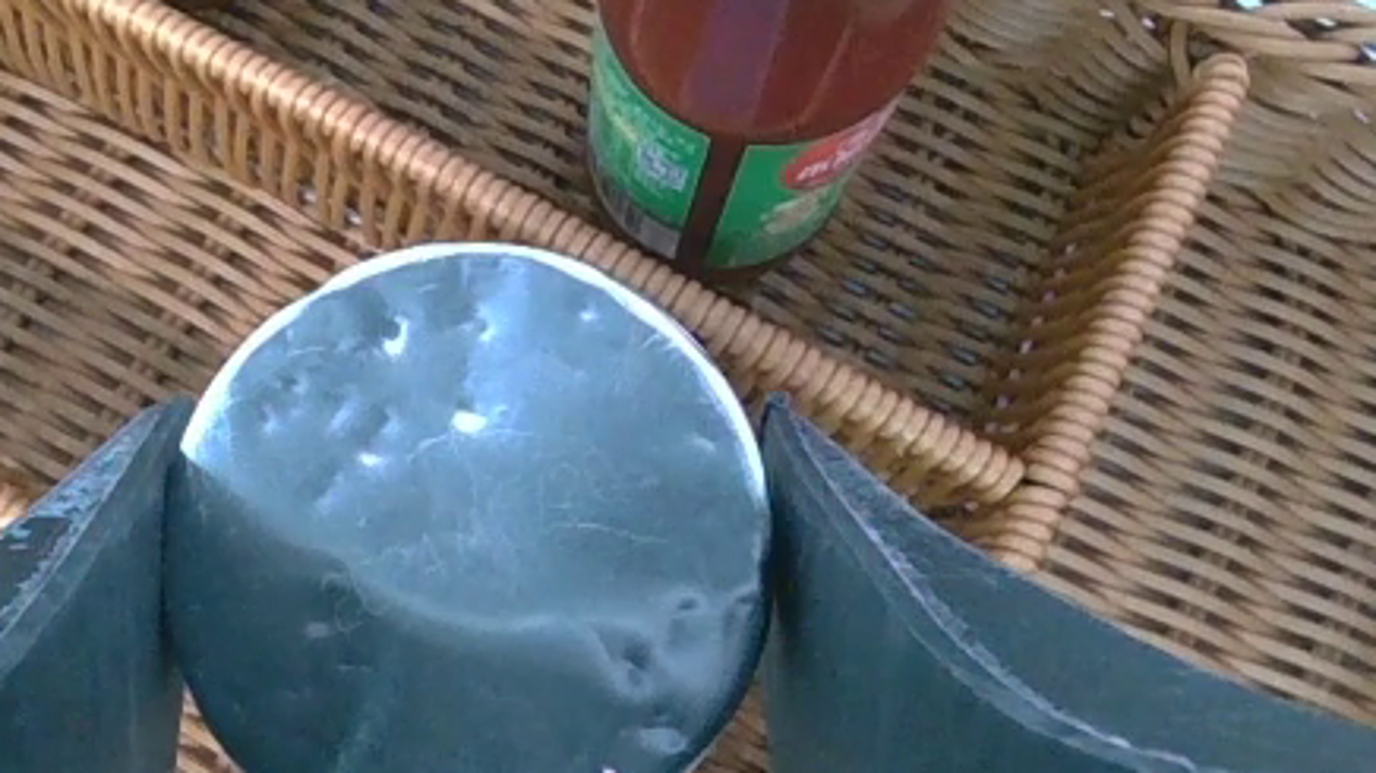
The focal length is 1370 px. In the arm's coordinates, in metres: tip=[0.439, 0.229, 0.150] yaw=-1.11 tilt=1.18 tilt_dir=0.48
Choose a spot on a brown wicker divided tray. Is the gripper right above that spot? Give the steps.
Brown wicker divided tray: pixel (1286, 320)
Going straight down, the gripper lands at: (479, 444)
Error right in the image ≈ 0.161 m
Error up in the image ≈ 0.047 m
Image right, in the arm's axes = (cos(yaw), sin(yaw)) = (cos(-1.11), sin(-1.11)) = (0.445, -0.896)
Image up, in the arm's axes = (-sin(yaw), cos(yaw)) = (0.896, 0.445)
Move = error right × image right + error up × image up = 0.161 × (0.445, -0.896) + 0.047 × (0.896, 0.445) = (0.114, -0.123) m
Target = tip + move = (0.439, 0.229) + (0.114, -0.123) = (0.553, 0.106) m
Distance to move = √(0.114² + (-0.123)²) = 0.168 m
Lined up (within 0.02 m)? 0.168 ≥ 0.02, so no
